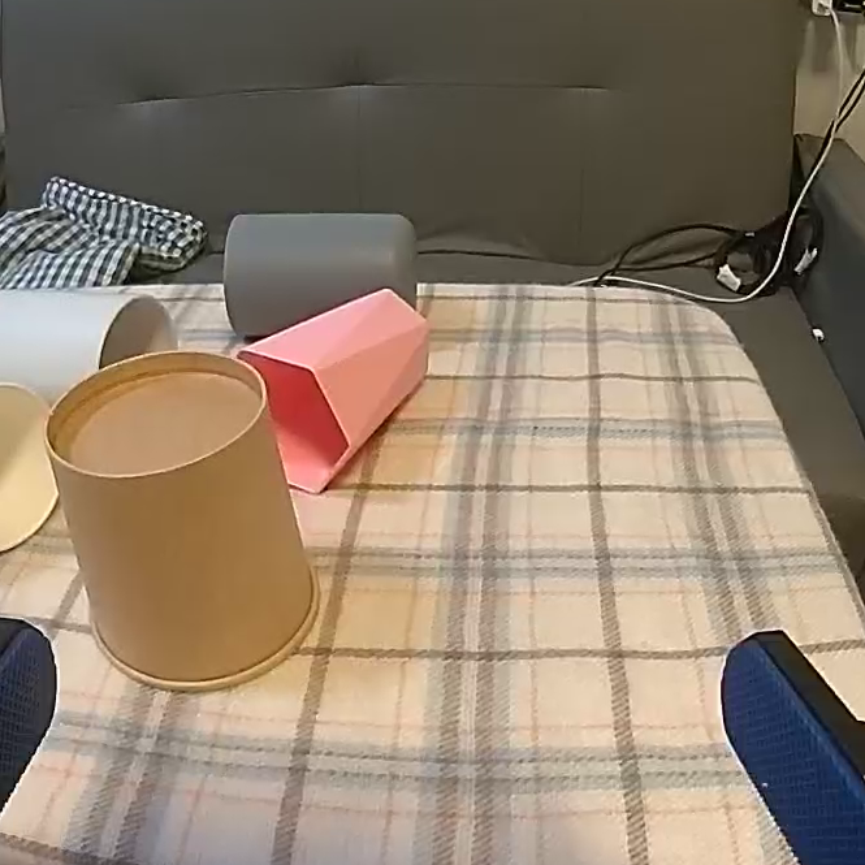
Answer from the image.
1. Treating the image as a 2D array with row 0 at the bottom, is the brown paper cup at (x=182, y=520) in a lower-numbered row than the plain white cup at (x=63, y=338)?
A: no
B: yes
B
2. Panning a tight window horizontally from the brown paper cup at (x=182, y=520) toward the grey cup at (x=319, y=273): is that a pan to the left or right?
A: left
B: right
B
3. If the grey cup at (x=319, y=273) and the brown paper cup at (x=182, y=520) swapped places, would the grey cup at (x=319, y=273) look bigger to the camera afterward?
A: yes
B: no
A
4. If I tell someone to run a cable straight from the camera to one object, which needs more cable, the brown paper cup at (x=182, y=520) or the grey cup at (x=319, y=273)?
A: the grey cup
B: the brown paper cup
A
5. Working right-to-left across the frame, which of the plain white cup at (x=63, y=338) and the grey cup at (x=319, y=273) gets handled last, the grey cup at (x=319, y=273) or the plain white cup at (x=63, y=338)?
A: the plain white cup
B: the grey cup
A
